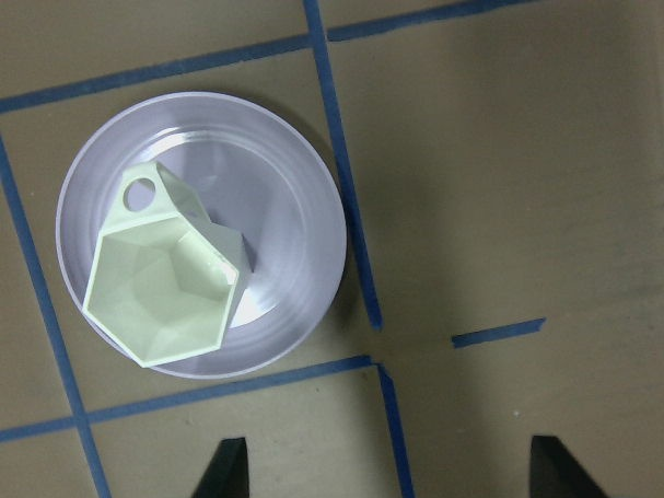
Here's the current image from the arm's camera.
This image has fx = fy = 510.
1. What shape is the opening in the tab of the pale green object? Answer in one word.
Round
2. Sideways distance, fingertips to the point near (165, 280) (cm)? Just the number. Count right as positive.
-14.7
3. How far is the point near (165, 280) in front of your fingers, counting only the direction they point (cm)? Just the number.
20.7
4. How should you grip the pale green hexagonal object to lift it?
Pinch one of its side walls gently.
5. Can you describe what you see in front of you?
A pale green hexagonal container with a holed tab on one side rests in a shallow, round, pale lilac dish. The dish sits on a brown surface marked with strips of blue tape. Two dark gripper tips show at the bottom edge of the view.
